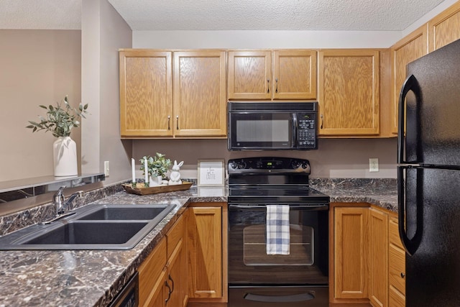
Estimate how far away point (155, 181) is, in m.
2.264
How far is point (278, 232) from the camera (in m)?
2.041
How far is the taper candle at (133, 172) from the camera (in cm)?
220.9
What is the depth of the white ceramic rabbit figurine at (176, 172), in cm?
239.3
